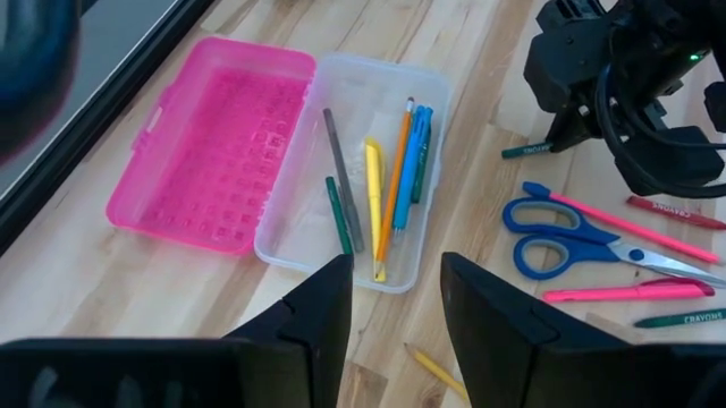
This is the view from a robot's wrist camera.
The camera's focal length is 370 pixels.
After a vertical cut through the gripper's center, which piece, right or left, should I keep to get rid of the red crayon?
left
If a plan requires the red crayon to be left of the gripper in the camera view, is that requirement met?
no
